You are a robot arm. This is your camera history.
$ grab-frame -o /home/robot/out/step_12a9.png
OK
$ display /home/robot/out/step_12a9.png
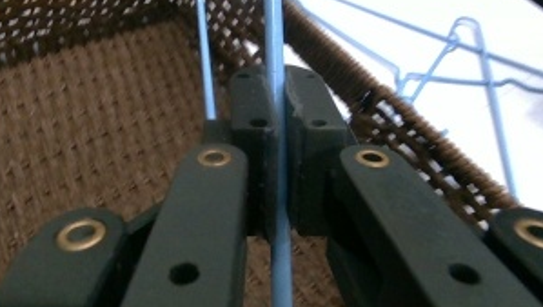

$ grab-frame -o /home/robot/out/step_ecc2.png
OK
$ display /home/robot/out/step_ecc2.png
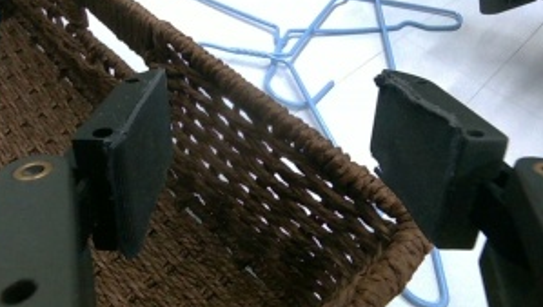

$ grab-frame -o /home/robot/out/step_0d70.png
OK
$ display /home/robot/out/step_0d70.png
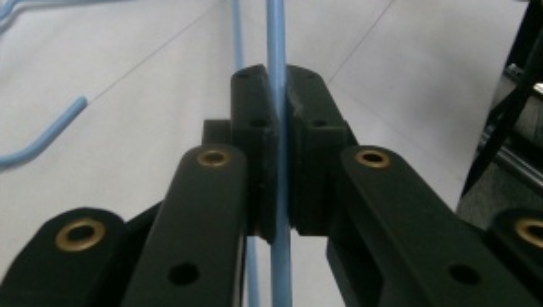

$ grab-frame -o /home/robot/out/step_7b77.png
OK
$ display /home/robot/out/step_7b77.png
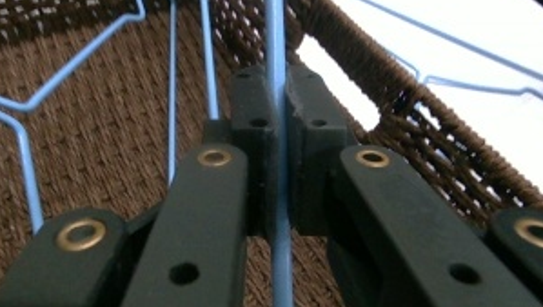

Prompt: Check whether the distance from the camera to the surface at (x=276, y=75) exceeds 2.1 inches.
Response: yep

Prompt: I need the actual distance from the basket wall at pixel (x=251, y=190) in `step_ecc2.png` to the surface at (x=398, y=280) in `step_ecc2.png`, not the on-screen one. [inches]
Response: about 3.4 inches

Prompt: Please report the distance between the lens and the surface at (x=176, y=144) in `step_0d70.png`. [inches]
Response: about 8.0 inches

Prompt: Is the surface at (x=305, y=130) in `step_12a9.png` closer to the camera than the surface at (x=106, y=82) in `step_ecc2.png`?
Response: yep

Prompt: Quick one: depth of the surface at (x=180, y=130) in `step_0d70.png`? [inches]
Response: about 8.2 inches

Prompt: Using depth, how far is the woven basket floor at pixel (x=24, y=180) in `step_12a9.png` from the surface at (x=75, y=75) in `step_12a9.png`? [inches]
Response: about 3.9 inches

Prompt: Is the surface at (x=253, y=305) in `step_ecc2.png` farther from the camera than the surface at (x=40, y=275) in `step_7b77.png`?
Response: yep

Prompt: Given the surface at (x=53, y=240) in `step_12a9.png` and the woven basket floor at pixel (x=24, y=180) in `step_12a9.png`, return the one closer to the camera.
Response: the surface at (x=53, y=240) in `step_12a9.png`

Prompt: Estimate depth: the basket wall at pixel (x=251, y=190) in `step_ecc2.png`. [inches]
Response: about 7.4 inches

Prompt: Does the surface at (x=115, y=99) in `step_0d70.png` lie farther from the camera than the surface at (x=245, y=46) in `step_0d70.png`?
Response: nope

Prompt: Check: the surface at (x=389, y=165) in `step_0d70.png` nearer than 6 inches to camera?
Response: yep

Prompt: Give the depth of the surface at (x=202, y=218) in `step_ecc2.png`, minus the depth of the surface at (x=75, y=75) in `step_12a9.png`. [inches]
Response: -2.4 inches

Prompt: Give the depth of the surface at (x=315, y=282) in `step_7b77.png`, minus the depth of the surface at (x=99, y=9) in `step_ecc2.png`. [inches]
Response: 1.6 inches

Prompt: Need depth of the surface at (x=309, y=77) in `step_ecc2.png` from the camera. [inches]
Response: about 13.8 inches

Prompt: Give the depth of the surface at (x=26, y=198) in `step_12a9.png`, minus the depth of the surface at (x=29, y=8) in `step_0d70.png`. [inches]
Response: 1.3 inches

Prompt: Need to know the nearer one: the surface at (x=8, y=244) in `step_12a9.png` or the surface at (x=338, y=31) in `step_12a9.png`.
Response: the surface at (x=8, y=244) in `step_12a9.png`

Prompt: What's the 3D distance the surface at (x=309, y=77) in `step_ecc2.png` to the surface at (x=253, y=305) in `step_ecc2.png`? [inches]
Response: about 8.0 inches

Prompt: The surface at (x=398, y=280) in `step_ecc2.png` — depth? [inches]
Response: about 4.7 inches

